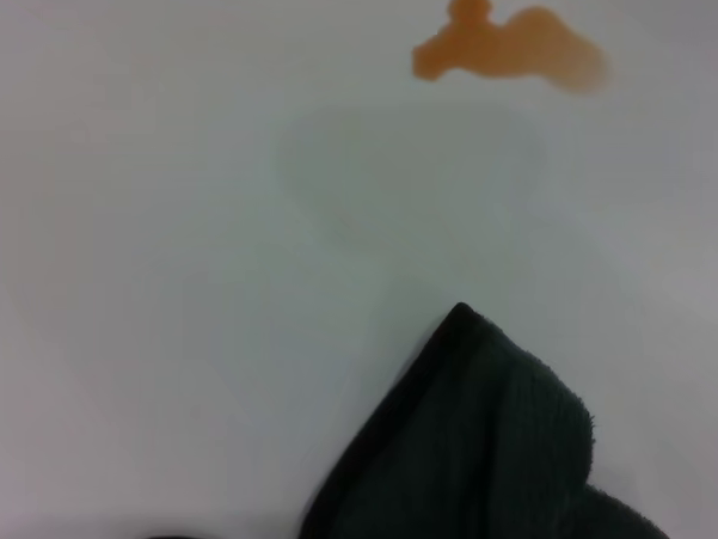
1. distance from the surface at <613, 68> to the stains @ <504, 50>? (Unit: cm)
~4.7cm
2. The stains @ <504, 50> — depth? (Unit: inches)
~12.2in
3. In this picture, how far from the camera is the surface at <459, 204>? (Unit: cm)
~27.0cm
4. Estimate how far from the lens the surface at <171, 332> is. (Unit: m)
~0.233m
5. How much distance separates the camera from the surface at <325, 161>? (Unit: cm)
~27.2cm
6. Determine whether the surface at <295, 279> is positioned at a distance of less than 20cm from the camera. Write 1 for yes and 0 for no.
0
